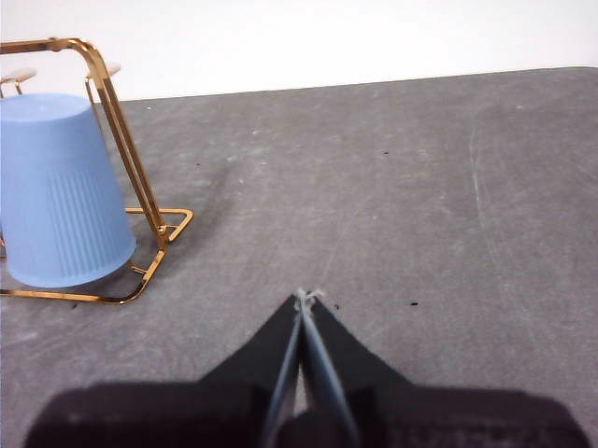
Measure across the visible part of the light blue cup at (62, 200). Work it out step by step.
True size ≈ 12.1 cm
Edges: (47, 94), (75, 284)
Size in the image = sqrt((75 - 47)^2 + (284 - 94)^2) = 192 px
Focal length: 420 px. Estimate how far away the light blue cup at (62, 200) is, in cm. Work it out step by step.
Depth = focal length * true size / size in the image = 420 * 12.1 / 192 = 26.5 cm
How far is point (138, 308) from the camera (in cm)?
31.0
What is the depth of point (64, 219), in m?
0.257
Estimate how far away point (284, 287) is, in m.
0.315
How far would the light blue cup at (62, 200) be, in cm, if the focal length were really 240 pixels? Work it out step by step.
Depth = focal length * true size / size in the image = 240 * 12.1 / 192 = 15.1 cm
